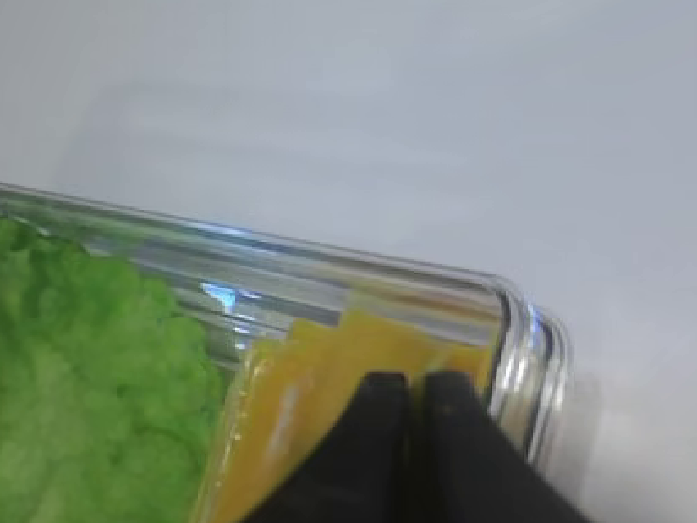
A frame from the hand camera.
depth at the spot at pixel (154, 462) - 22.8 cm
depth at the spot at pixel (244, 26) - 30.6 cm
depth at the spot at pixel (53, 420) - 24.4 cm
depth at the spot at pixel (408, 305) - 18.9 cm
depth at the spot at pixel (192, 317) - 23.5 cm
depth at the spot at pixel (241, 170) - 28.5 cm
